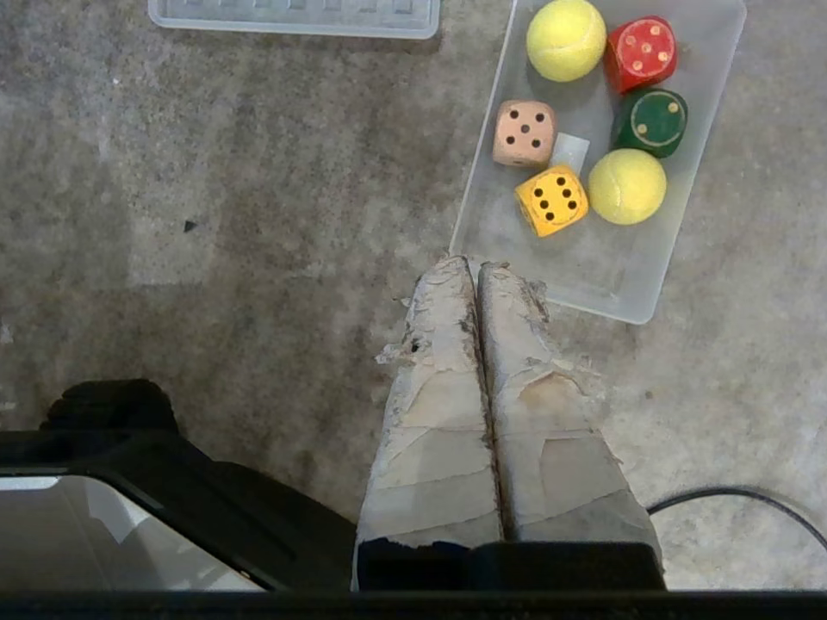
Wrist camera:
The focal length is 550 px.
<question>Ignore everything else; how wide is the yellow die seen at (551, 196)?</question>
<answer>About 5.4 cm.</answer>
<question>Ignore everything else; how wide is the dark green die seen at (651, 121)?</question>
<answer>About 5.7 cm.</answer>
